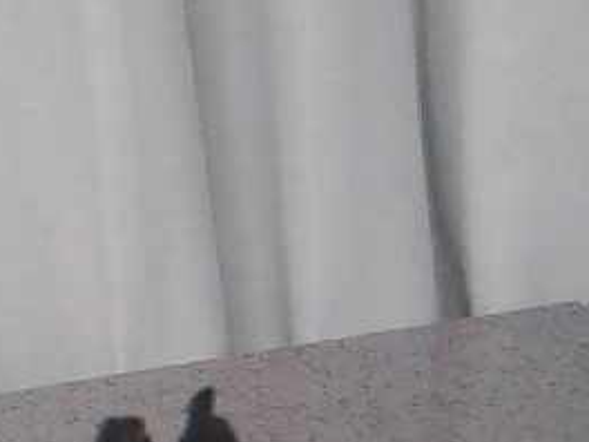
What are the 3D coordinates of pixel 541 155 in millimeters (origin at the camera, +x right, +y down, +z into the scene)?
(143, -39, 670)

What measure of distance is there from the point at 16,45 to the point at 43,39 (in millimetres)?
16

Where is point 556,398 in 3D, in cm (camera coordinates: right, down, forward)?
(13.8, 9.4, 61.2)

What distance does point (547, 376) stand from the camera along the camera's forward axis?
24.83 inches

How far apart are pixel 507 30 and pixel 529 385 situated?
19.7 centimetres

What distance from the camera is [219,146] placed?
2.080 feet

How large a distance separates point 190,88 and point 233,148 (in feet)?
0.193

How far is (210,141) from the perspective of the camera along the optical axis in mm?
630

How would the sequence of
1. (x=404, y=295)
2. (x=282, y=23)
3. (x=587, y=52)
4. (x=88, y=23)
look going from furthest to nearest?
(x=404, y=295) > (x=587, y=52) > (x=282, y=23) > (x=88, y=23)

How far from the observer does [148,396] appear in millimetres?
615

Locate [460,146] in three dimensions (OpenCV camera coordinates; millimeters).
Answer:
(98, -45, 672)

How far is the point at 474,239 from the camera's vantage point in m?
0.691

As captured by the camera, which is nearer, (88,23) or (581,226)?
(88,23)

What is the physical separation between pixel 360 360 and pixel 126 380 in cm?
13.6

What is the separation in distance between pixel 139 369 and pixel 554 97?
0.287 metres

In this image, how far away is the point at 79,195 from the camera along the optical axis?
23.94 inches

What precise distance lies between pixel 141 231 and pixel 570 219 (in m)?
0.263

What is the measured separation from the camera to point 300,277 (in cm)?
66.0

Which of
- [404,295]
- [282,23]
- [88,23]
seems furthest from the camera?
[404,295]

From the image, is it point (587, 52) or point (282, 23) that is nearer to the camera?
point (282, 23)

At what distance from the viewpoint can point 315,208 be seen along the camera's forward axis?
0.637 m

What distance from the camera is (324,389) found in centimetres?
62.1

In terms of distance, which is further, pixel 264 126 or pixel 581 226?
pixel 581 226
